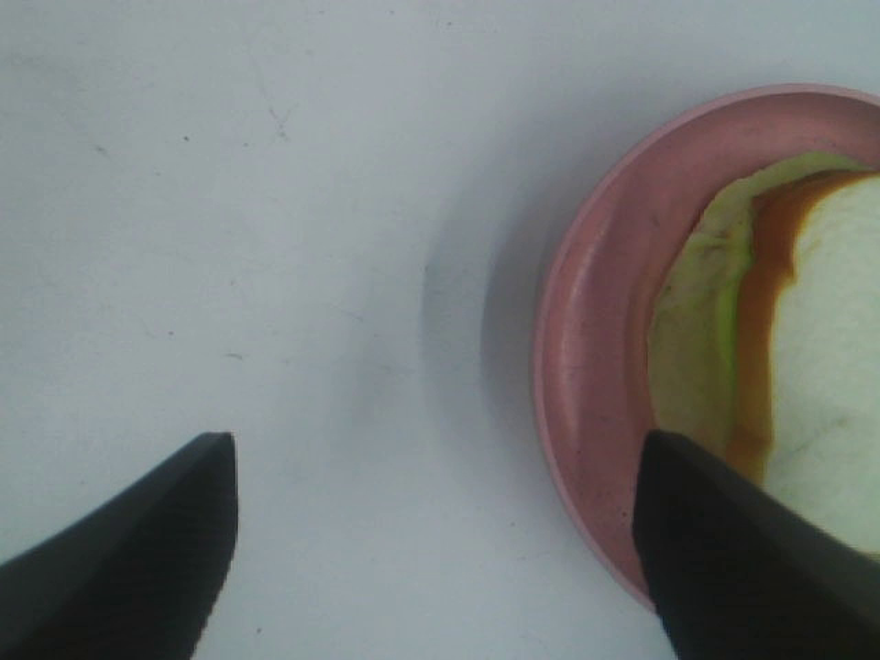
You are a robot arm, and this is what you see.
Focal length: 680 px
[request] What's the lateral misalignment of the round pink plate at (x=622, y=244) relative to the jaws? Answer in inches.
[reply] 2.9 inches to the right.
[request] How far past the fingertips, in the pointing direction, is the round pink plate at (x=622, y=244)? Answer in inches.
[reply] I'd say 6.1 inches.
